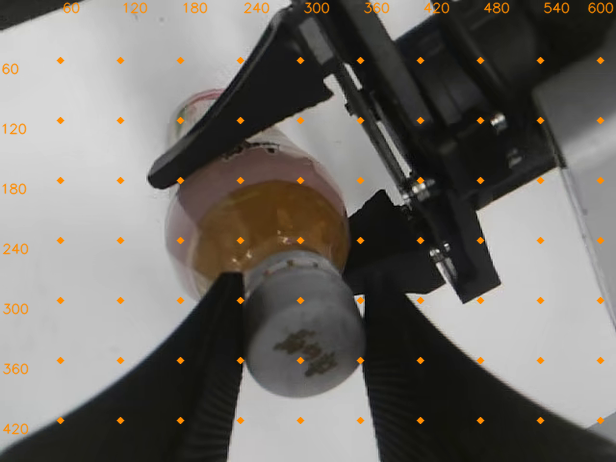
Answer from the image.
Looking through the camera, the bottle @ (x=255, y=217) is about 14 centimetres away.
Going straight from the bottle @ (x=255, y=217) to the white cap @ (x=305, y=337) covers 4 centimetres.
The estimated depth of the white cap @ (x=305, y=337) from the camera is 11 centimetres.
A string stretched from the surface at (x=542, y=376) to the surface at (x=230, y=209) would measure 44 centimetres.
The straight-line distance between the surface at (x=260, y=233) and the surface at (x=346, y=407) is 32 centimetres.
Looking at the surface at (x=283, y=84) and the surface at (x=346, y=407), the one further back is the surface at (x=346, y=407).
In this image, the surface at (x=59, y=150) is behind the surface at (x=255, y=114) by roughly 14 centimetres.
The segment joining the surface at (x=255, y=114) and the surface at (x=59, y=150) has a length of 19 centimetres.
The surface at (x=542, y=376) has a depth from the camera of 47 centimetres.
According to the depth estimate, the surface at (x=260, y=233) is 14 centimetres from the camera.
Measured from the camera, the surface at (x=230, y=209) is 14 centimetres away.
